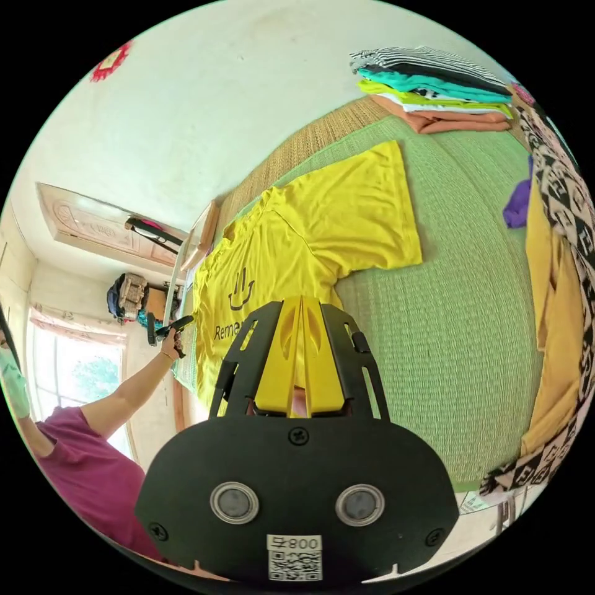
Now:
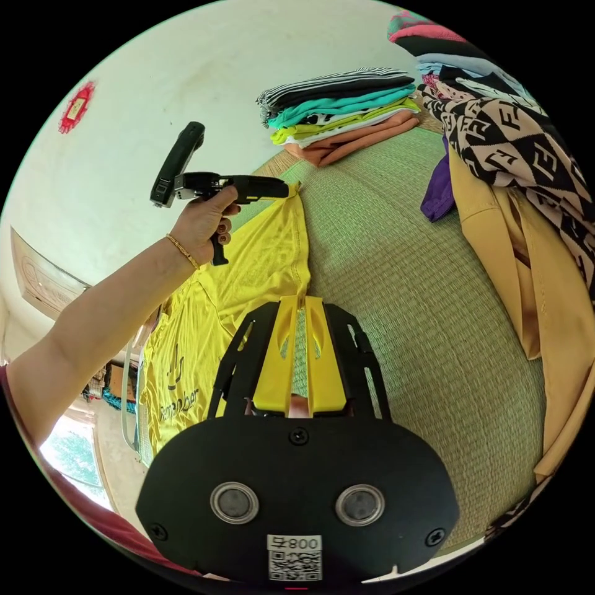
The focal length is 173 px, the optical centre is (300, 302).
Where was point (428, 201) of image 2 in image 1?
[509, 210]
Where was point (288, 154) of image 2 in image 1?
[375, 103]
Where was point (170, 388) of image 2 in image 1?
[234, 308]
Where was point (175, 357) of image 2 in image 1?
[241, 280]
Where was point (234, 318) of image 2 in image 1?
[327, 253]
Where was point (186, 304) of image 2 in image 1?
[257, 230]
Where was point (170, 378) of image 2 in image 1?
[234, 299]
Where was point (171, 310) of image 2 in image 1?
[234, 235]
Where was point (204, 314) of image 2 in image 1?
[284, 243]
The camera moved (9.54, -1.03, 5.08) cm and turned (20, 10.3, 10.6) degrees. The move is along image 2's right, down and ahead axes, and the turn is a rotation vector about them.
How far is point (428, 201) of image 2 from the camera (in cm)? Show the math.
Same point in image 1: (509, 210)
Lens distortion: too large to triangulate
Estimated depth ≈ 14.2 cm
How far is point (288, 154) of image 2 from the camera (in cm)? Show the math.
Same point in image 1: (375, 103)
Lens distortion: too large to triangulate
Estimated depth ≈ 46.4 cm
